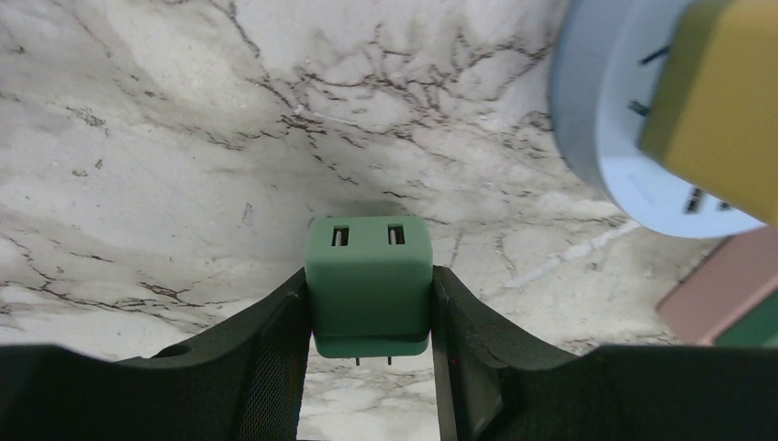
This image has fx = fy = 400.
the green plug at column 368, row 253 physical width - 38 millimetres
